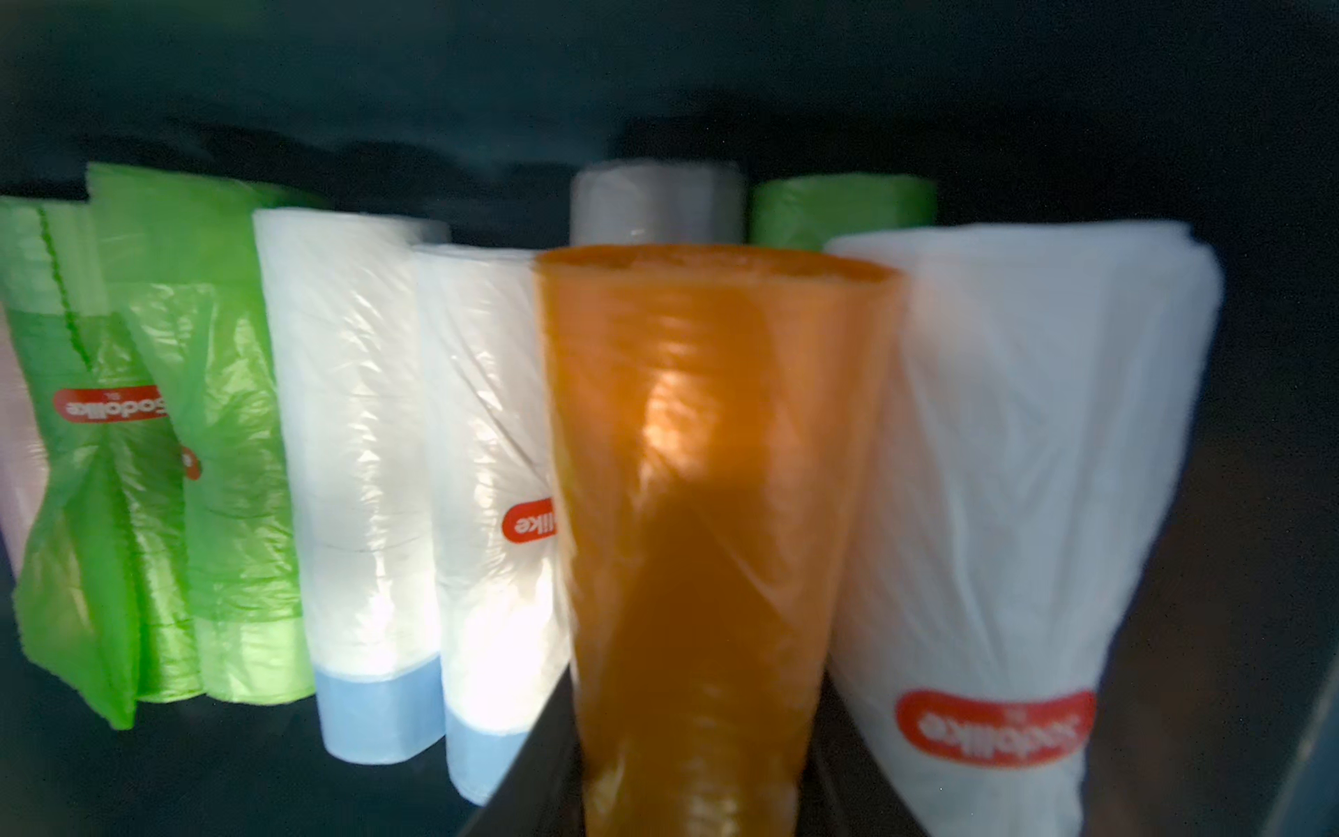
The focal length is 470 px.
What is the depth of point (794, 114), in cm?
10.2
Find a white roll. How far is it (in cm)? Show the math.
Pixel: (639, 201)
Edges: (572, 203), (745, 201)
Apparent size = sqrt((745 - 572)^2 + (203 - 201)^2) = 173 px
True size ≈ 3.9 cm
Distance = focal length * true size / apparent size = 470 * 3.9 / 173 = 10.6 cm
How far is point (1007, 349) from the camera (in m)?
0.06
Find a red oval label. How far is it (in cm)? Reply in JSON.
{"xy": [983, 734], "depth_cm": 6.6}
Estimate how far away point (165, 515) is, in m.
0.14
